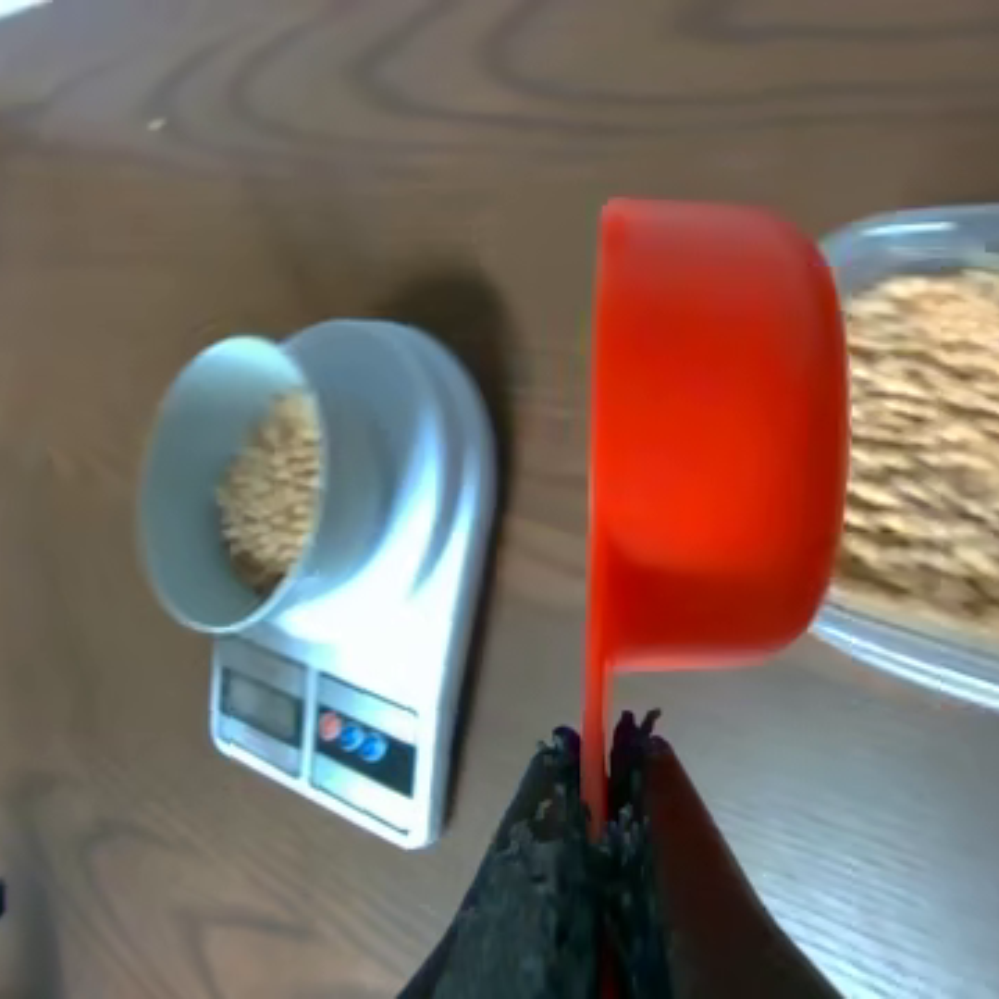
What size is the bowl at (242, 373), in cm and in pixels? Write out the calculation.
Real size ~ 11.8 cm
Edge pixels: (262, 339), (262, 620)
Size in pixels = 620 - 339 = 281 px
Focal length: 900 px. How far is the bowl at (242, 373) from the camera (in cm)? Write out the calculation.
Depth = focal length * real size / size in pixels = 900 * 11.8 / 281 = 37.8 cm
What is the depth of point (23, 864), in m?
0.578
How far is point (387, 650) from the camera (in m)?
0.385
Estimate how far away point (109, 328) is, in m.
0.582
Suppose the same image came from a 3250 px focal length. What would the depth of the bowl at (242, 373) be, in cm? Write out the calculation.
Depth = focal length * real size / size in pixels = 3250 * 11.8 / 281 = 136.5 cm
